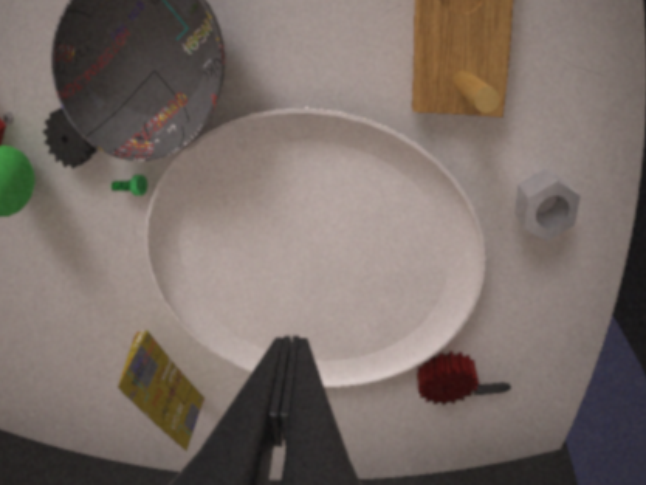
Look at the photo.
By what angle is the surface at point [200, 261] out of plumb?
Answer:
about 90 degrees
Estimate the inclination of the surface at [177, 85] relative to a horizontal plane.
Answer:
about 0 degrees
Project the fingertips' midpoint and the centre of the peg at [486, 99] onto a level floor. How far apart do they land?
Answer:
about 10.2 centimetres
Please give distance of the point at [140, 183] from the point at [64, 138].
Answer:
about 7.1 centimetres
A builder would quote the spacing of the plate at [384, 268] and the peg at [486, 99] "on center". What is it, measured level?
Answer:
about 16.7 centimetres
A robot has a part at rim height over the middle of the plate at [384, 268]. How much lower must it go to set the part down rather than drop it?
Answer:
about 1.3 centimetres
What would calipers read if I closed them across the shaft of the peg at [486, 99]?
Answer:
about 1.2 centimetres
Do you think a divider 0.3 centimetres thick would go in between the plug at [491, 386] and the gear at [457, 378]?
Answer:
yes
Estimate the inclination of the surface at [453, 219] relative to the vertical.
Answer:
about 70 degrees
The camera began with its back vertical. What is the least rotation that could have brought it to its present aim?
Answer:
about 56 degrees
